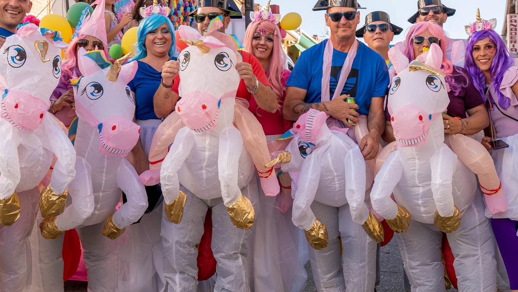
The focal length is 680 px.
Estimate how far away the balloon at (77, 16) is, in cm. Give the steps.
Edges: (84, 2), (71, 27)
True size ≈ 21.3 cm
Size in the image = √((84 - 71)² + (27 - 2)²) = 28 px
Distance from the camera = focal length × true size / size in the image = 680 × 21.3 / 28 = 517.3 cm
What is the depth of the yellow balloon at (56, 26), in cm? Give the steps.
Edges: (40, 18), (71, 37)
True size ≈ 25.3 cm
Size in the image = √((71 - 40)² + (37 - 18)²) = 36 px
Distance from the camera = focal length × true size / size in the image = 680 × 25.3 / 36 = 477.9 cm
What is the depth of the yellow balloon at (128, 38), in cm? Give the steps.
Edges: (129, 28), (129, 53)
True size ≈ 18.0 cm
Size in the image = 53 - 28 = 25 px
Distance from the camera = focal length × true size / size in the image = 680 × 18.0 / 25 = 489.6 cm
